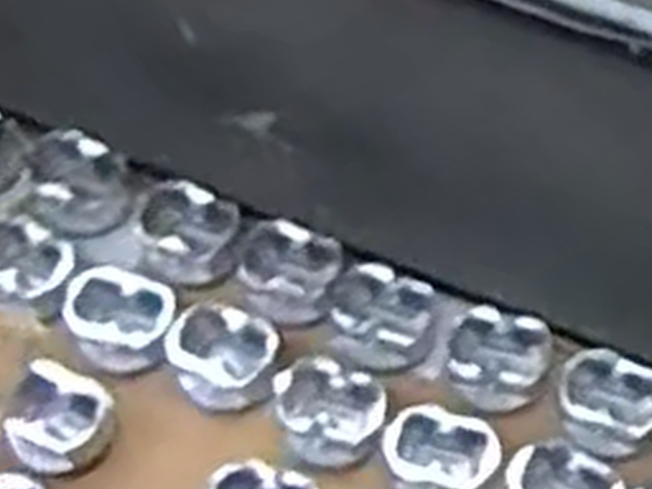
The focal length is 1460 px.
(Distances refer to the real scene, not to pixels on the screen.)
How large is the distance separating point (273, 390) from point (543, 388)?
0.253 metres

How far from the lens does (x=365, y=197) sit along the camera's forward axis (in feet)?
4.616

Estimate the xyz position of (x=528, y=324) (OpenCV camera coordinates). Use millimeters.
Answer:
(191, 76, 1375)

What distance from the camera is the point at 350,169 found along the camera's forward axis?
138.8 cm

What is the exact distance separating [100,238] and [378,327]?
0.975 ft

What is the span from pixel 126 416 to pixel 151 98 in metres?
0.304

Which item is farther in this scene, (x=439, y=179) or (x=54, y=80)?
(x=54, y=80)

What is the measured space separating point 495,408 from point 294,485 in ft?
0.663

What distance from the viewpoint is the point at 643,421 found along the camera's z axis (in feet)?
4.316

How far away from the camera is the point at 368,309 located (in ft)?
4.574

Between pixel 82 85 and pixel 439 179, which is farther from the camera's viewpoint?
pixel 82 85

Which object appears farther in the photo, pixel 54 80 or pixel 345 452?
pixel 54 80

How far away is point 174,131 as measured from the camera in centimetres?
146.5

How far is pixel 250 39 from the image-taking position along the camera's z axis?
128.8 cm

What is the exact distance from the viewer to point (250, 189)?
1456 mm

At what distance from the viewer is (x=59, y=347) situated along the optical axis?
1426 mm

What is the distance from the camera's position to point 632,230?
125.9 centimetres

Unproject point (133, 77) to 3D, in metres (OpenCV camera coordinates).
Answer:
(-0.178, -0.156, 1.431)

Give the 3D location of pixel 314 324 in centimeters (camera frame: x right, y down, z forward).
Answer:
(-1.0, 7.7, 140.6)

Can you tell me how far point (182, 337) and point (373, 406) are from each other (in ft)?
0.643

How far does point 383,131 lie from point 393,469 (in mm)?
307
